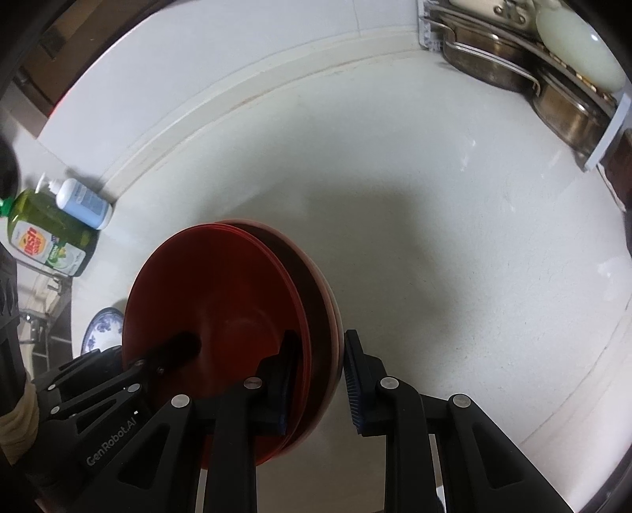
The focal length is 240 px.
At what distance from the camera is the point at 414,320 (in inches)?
6.79

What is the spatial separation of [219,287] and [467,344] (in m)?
0.184

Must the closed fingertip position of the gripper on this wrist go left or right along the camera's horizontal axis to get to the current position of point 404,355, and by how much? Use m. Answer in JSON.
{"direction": "right", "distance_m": 0.062}

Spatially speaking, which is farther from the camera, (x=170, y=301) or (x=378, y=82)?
(x=378, y=82)

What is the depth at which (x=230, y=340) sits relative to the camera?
0.151m

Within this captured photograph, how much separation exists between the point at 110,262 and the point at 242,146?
0.280 metres

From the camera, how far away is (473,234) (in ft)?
0.596

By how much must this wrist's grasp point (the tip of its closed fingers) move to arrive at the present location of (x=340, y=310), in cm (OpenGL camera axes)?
(1.5, 0.6, -5.8)

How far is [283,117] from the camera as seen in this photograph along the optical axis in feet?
0.942

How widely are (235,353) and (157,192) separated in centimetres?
30.6

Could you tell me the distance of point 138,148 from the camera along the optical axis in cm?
30.2

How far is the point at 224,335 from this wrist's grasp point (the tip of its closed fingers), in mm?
70

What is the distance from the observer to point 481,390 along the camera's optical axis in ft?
0.462

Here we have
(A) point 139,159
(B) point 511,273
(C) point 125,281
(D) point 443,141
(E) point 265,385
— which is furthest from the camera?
(A) point 139,159

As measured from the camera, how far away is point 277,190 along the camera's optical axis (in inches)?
9.51

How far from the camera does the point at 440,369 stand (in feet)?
0.510

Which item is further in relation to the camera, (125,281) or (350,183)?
(125,281)

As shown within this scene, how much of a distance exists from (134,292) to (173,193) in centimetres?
23.0

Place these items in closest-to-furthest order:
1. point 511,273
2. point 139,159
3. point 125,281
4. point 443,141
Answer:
point 511,273
point 443,141
point 125,281
point 139,159

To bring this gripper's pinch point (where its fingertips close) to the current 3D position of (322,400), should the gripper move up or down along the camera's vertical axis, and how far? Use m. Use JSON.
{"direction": "down", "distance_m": 0.019}

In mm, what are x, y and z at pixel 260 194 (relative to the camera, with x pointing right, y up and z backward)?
(-63, 82, -245)

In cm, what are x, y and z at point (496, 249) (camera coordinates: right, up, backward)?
(15.6, 1.9, -17.2)

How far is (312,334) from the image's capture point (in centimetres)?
9.5

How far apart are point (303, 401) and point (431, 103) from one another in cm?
35.8

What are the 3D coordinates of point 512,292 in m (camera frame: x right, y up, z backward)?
(0.164, -0.018, -0.158)

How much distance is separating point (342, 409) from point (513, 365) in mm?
144
